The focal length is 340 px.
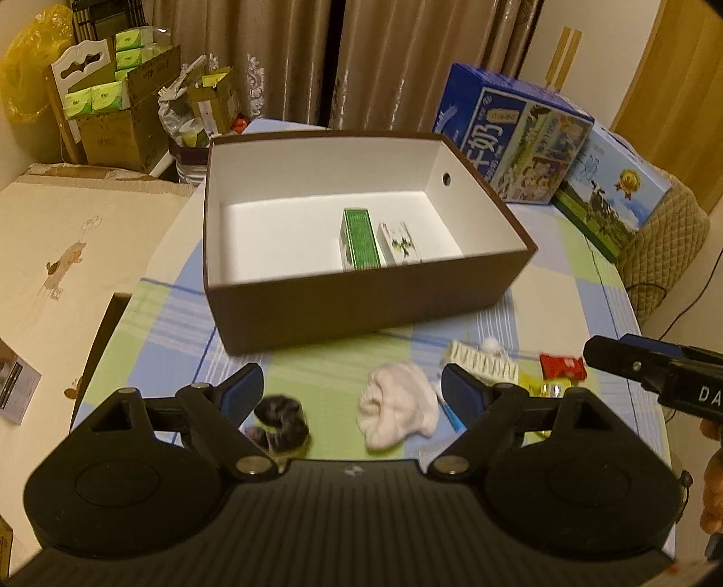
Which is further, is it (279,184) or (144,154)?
(144,154)

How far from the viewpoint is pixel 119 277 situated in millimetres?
669

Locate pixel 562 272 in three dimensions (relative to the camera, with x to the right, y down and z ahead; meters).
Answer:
(0.357, -0.025, 0.498)

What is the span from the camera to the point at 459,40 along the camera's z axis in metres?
1.092

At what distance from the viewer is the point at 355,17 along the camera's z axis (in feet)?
3.485

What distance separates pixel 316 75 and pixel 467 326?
1352 millimetres

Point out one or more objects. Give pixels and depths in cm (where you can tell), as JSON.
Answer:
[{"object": "red packet", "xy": [563, 366], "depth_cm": 35.7}, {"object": "dark hair tie", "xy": [283, 422]}, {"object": "cream cloth", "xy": [397, 406], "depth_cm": 27.3}, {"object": "brown box", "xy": [362, 307], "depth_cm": 32.2}, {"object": "green carton", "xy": [359, 246], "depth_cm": 37.6}, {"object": "small white carton", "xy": [400, 242], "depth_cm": 43.3}]

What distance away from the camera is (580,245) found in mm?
558

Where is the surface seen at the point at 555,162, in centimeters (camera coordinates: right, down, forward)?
(37.5, -23.2, 51.7)

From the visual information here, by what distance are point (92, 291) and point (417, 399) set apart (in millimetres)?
766

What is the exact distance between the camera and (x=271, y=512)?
0.047 metres

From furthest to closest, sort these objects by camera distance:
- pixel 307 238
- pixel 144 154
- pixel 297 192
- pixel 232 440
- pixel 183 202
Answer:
1. pixel 144 154
2. pixel 183 202
3. pixel 297 192
4. pixel 307 238
5. pixel 232 440

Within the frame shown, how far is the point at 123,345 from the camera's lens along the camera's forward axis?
310 millimetres

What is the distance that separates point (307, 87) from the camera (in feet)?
4.344

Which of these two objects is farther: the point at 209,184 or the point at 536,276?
the point at 536,276

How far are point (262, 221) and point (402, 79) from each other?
1210 mm

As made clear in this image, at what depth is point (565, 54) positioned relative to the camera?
68.6cm

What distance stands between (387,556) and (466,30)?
5.096ft
